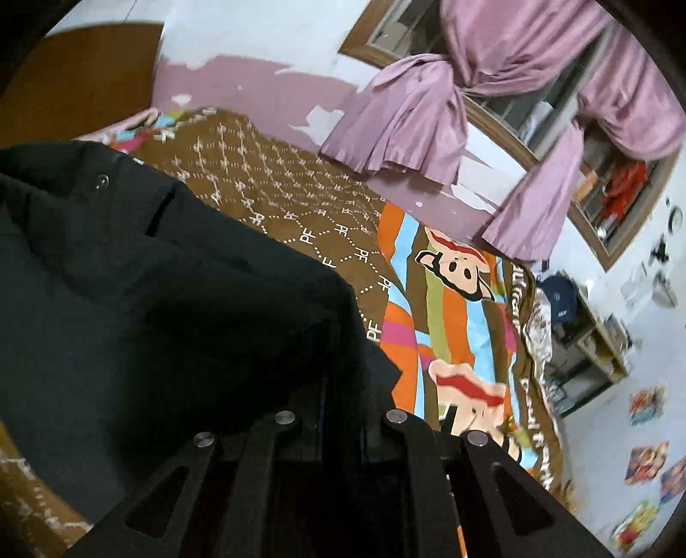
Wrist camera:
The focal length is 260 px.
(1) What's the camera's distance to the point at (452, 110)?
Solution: 0.707 metres
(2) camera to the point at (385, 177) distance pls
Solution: 0.953 metres
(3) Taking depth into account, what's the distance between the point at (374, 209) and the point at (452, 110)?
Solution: 0.509 metres
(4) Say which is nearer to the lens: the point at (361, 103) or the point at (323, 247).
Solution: The point at (323, 247)
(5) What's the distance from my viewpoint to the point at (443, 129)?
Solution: 0.749 metres
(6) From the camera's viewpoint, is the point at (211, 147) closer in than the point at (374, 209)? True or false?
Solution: True
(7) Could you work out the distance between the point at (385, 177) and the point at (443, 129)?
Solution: 0.305 metres
